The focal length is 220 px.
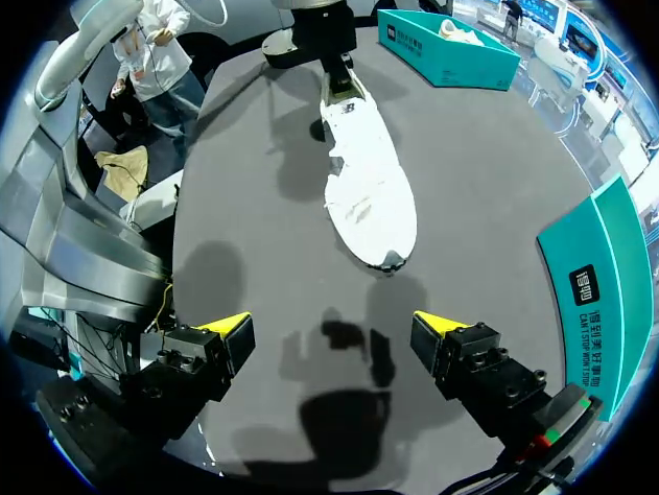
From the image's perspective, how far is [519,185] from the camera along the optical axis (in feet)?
0.913

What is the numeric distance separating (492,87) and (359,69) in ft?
1.264

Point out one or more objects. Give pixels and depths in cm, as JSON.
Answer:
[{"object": "shoe", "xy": [370, 189], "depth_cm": 23.9}]

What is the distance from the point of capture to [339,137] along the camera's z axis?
254 millimetres

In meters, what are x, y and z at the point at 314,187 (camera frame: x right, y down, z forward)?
(-0.023, -0.092, 0.328)

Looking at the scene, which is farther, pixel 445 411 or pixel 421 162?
pixel 421 162

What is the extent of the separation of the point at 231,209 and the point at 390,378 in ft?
1.126

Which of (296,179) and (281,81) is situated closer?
(296,179)

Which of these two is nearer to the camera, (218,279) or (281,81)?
(218,279)

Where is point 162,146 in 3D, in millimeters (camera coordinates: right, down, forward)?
(-1855, -1082, 1730)

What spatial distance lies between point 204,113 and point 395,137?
20.88 inches

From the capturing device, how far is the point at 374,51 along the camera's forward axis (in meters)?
0.479

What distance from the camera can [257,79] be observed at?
490 millimetres

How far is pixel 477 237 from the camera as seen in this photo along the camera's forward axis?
266 millimetres

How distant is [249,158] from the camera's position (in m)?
0.372

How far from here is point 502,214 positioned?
10.59 inches

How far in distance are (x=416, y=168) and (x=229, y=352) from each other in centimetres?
34.1

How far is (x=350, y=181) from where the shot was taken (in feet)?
0.821
